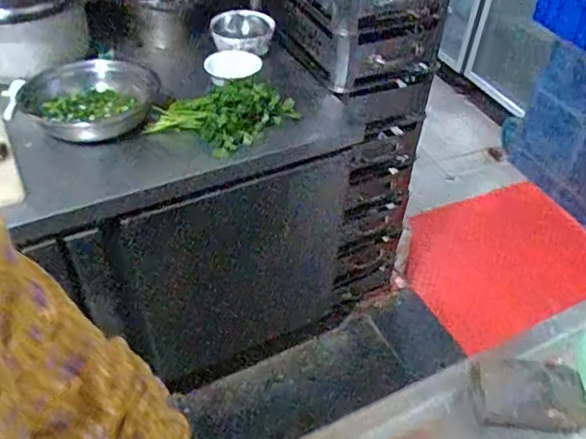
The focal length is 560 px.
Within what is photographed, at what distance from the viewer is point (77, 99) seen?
1118mm

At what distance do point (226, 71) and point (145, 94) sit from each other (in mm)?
210

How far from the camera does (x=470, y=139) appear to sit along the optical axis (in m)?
2.504

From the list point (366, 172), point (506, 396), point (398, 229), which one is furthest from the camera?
point (398, 229)

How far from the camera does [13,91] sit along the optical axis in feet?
3.771

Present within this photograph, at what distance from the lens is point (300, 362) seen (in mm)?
1637

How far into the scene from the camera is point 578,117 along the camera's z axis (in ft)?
7.127

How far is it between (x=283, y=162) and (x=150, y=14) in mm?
507

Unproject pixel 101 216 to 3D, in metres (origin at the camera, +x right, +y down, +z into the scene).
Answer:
(-0.369, -0.006, 1.080)

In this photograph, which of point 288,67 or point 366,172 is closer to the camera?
point 288,67

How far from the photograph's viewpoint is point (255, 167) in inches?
41.59

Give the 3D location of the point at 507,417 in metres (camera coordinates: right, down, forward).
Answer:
(0.258, 0.238, 0.674)

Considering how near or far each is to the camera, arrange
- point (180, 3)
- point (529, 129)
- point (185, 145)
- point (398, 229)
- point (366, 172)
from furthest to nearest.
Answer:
1. point (529, 129)
2. point (398, 229)
3. point (366, 172)
4. point (180, 3)
5. point (185, 145)

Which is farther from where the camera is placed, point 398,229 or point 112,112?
point 398,229

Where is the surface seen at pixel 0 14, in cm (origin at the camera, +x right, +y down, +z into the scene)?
(-58.8, -41.3, 112.8)

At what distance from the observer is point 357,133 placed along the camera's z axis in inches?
50.11

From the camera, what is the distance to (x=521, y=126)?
2.451m

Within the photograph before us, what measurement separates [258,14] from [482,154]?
5.447 feet

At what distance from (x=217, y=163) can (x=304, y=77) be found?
344 mm

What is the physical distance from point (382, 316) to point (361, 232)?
30.3 centimetres

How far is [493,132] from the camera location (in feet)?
8.341

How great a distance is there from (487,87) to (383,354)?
1.284 m

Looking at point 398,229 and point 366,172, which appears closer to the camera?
point 366,172
